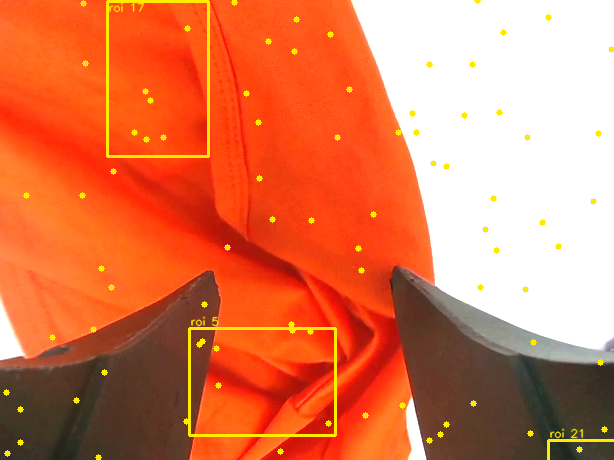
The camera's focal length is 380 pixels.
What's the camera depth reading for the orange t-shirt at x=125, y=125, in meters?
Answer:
0.159
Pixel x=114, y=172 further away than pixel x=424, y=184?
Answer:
nope
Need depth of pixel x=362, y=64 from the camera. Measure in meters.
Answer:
0.152
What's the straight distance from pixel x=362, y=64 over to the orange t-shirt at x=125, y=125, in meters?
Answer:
0.103
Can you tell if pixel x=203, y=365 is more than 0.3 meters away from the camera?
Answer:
nope
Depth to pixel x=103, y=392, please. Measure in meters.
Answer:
0.065
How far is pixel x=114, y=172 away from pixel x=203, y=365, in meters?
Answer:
0.091
